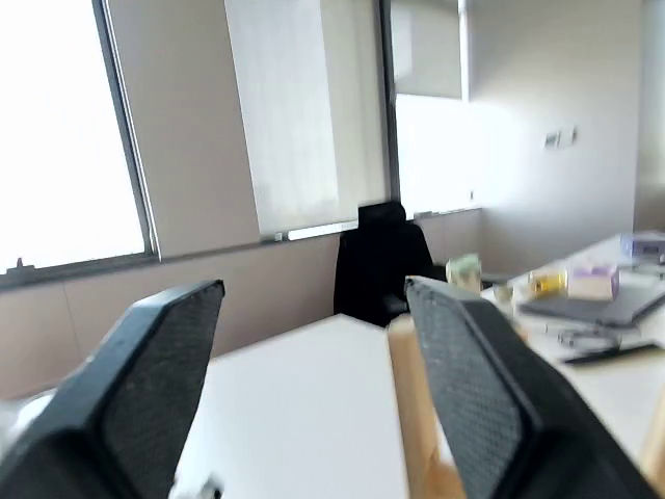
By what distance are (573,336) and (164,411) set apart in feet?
2.21

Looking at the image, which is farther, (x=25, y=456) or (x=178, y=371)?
(x=178, y=371)

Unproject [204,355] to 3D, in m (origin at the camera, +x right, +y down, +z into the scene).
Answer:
(-0.034, 0.024, 0.087)

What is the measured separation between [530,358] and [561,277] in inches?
35.09

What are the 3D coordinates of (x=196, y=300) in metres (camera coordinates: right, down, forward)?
(-0.034, 0.009, 0.084)

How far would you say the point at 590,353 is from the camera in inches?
19.00

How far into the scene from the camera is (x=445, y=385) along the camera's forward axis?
78 millimetres

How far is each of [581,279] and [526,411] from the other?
824 mm

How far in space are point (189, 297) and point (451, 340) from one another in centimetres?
6.5

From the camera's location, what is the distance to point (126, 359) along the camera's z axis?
2.39 inches

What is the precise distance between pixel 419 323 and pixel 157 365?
0.07m

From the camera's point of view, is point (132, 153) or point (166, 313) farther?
point (132, 153)

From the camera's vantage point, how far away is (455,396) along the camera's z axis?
0.07m

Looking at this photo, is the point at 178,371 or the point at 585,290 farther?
the point at 585,290

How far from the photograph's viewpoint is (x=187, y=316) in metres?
0.08

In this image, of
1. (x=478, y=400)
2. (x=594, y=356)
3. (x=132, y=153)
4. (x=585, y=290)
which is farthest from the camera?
(x=132, y=153)

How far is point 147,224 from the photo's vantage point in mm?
1164

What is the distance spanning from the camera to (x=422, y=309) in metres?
0.09

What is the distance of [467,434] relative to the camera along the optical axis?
0.07m

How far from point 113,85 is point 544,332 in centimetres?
146.0

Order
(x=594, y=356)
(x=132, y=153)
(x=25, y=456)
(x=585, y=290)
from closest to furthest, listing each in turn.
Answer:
1. (x=25, y=456)
2. (x=594, y=356)
3. (x=585, y=290)
4. (x=132, y=153)

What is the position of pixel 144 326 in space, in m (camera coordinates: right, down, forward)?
(-0.039, 0.013, 0.067)

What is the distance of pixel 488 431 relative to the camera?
61 millimetres
